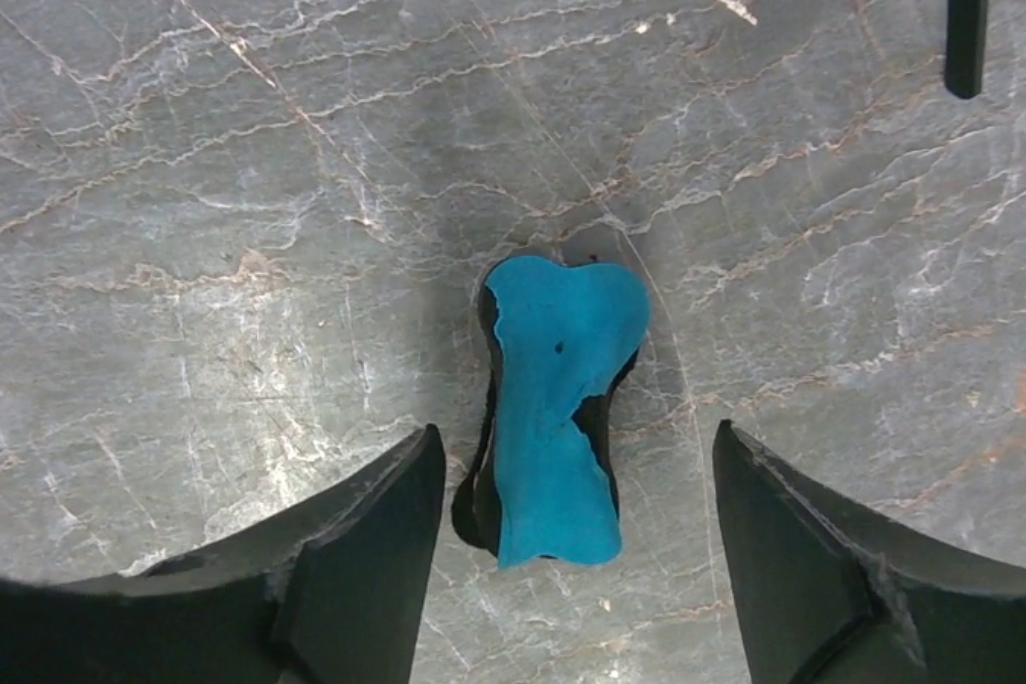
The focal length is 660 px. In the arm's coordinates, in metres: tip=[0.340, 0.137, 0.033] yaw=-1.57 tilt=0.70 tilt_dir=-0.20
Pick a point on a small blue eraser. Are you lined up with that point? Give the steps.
Small blue eraser: pixel (553, 396)
Spot straight below the gripper: (578, 441)
Error right in the picture ≈ -0.006 m
Error up in the picture ≈ 0.011 m
Picture right, in the arm's axes = (cos(yaw), sin(yaw)) = (cos(-1.57), sin(-1.57)) = (0.001, -1.000)
Picture up, in the arm's axes = (-sin(yaw), cos(yaw)) = (1.000, 0.001)
Move = error right × picture right + error up × picture up = -0.006 × (0.001, -1.000) + 0.011 × (1.000, 0.001) = (0.011, 0.006) m
New position = tip + move = (0.340, 0.137) + (0.011, 0.006) = (0.351, 0.143) m
Length of the move = √(0.011² + 0.006²) = 0.013 m
Lined up (within 0.02 m)? 0.013 < 0.02, so yes
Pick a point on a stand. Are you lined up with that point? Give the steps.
Stand: pixel (965, 46)
Spot straight below the gripper: (578, 441)
Error right in the picture ≈ 0.095 m
Error up in the picture ≈ 0.090 m
Picture right, in the arm's axes = (cos(yaw), sin(yaw)) = (cos(-1.57), sin(-1.57)) = (0.001, -1.000)
Picture up, in the arm's axes = (-sin(yaw), cos(yaw)) = (1.000, 0.001)
Move = error right × picture right + error up × picture up = 0.095 × (0.001, -1.000) + 0.090 × (1.000, 0.001) = (0.090, -0.095) m
New position = tip + move = (0.340, 0.137) + (0.090, -0.095) = (0.430, 0.042) m
Length of the move = √(0.090² + (-0.095)²) = 0.131 m
Lined up (within 0.02 m)? 0.131 ≥ 0.02, so no
